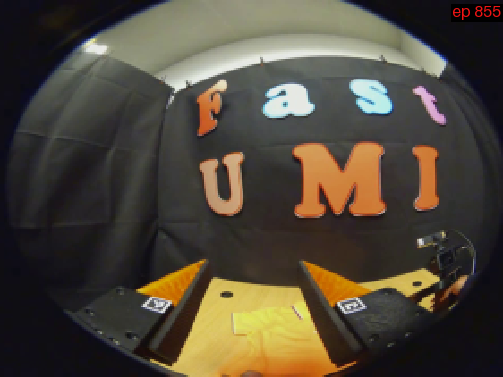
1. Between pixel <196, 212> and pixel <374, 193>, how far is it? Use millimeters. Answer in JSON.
{"estimate_mm": 858}
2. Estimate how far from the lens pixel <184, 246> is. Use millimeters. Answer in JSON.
{"estimate_mm": 832}
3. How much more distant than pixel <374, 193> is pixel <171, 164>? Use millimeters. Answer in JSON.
{"estimate_mm": 418}
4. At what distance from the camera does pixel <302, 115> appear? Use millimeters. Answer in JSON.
{"estimate_mm": 712}
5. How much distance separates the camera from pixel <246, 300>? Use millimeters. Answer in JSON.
{"estimate_mm": 533}
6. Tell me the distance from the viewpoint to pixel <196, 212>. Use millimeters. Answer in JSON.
{"estimate_mm": 873}
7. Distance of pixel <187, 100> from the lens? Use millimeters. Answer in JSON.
{"estimate_mm": 1099}
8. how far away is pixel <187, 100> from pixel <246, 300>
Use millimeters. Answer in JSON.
{"estimate_mm": 1491}
